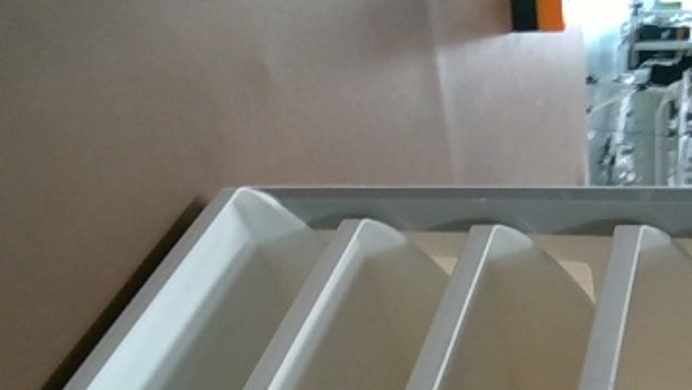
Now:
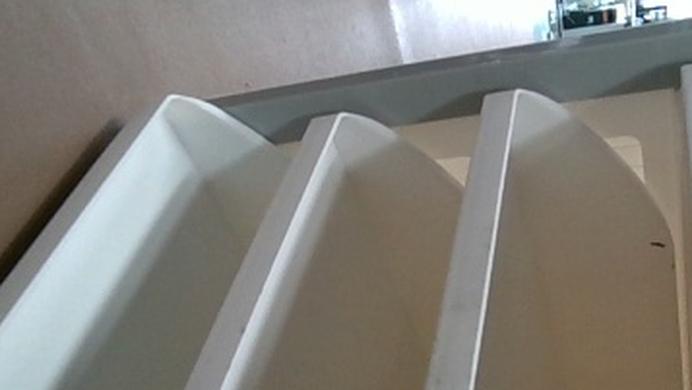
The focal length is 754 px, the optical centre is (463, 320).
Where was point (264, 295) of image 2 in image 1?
[286, 364]
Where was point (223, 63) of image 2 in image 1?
[285, 143]
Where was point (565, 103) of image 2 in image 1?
[531, 235]
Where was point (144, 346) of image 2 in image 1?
[198, 377]
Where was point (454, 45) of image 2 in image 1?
[499, 94]
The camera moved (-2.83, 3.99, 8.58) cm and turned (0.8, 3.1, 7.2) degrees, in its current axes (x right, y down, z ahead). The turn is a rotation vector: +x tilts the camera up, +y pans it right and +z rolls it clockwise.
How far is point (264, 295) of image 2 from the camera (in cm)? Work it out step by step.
Same point in image 1: (286, 364)
Lens distortion: small
With the camera's turn undone = (286, 364) rotated by (-0.8, -3.1, -7.2) degrees = (250, 400)
Disparity in y = 400 - 295 = 105 px
Pixels from centre = 400 - 320 = 80 px
Depth = (focal length × move down - pixels from centre × move ahead) / disparity = (754 × 3.99 - 80 × 8.58) / 105 = (3008.46 - 686.4) / 105 = 2322.06 / 105 = 22.1 cm
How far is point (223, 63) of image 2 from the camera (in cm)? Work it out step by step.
Same point in image 1: (285, 143)
Lens distortion: small
With the camera's turn undone = (285, 143) rotated by (-0.8, -3.1, -7.2) degrees = (222, 178)
Disparity in y = 178 - 63 = 115 px
Pixels from centre = 178 - 320 = -142 px
Depth = (focal length × move down - pixels from centre × move ahead) / disparity = (754 × 3.99 - (-142) × 8.58) / 115 = (3008.46 - (-1218.36)) / 115 = 4226.82 / 115 = 36.8 cm
